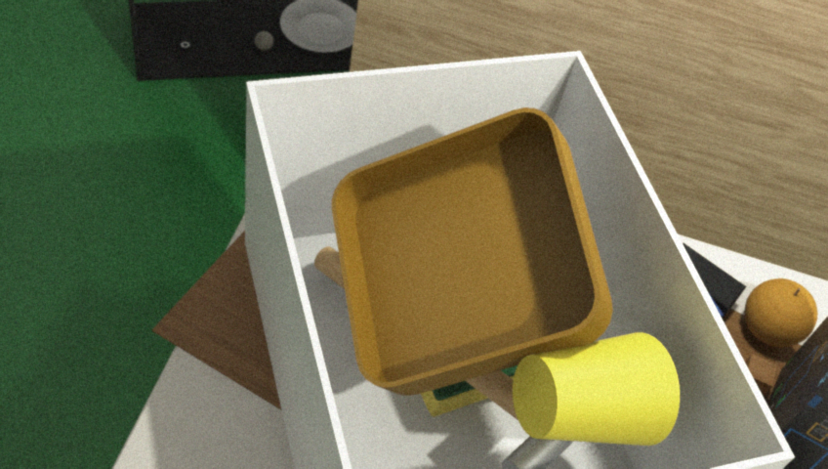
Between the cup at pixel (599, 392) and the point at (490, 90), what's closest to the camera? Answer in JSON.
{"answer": "cup at pixel (599, 392)"}
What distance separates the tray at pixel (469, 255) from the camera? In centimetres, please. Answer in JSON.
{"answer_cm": 81.5}
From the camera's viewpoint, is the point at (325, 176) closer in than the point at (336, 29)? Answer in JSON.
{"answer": true}
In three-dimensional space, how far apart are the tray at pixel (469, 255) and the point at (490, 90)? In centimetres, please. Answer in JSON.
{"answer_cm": 16.9}
